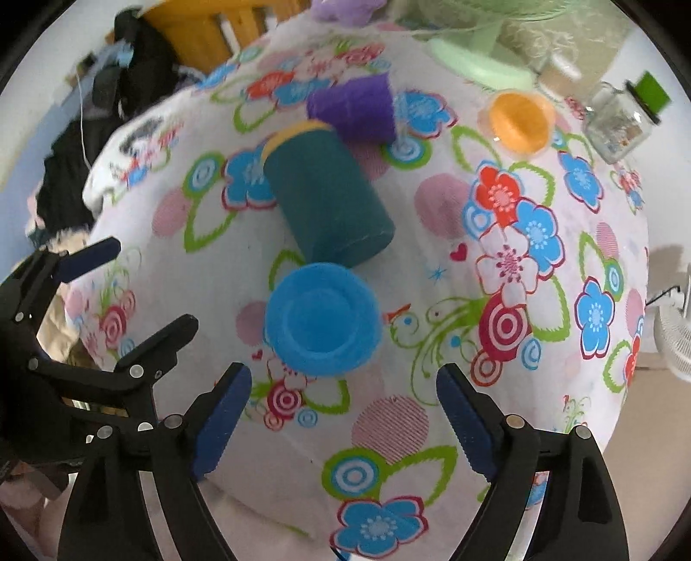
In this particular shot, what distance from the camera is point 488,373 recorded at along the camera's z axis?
0.19 meters

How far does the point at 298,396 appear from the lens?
0.19 m

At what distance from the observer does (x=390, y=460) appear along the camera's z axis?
181 millimetres

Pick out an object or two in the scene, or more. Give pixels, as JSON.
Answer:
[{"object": "glass jar", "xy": [618, 123]}]

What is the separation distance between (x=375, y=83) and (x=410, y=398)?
0.815ft

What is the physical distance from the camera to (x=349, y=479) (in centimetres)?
18.0

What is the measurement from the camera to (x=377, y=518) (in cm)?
17.1

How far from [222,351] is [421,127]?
284 mm

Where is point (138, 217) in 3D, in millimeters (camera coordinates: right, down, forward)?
(-237, -90, 230)

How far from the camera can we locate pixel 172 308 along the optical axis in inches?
8.30

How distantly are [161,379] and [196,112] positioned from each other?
32.8 centimetres

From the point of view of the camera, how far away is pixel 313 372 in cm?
11.9

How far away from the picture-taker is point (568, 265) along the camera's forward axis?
0.634 ft

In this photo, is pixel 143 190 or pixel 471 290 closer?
pixel 471 290

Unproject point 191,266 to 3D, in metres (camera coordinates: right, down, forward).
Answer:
(-0.139, -0.026, 0.215)

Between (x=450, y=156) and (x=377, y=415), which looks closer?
(x=377, y=415)

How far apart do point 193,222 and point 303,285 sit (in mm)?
174

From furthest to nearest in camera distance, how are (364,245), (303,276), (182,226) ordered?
(182,226), (364,245), (303,276)
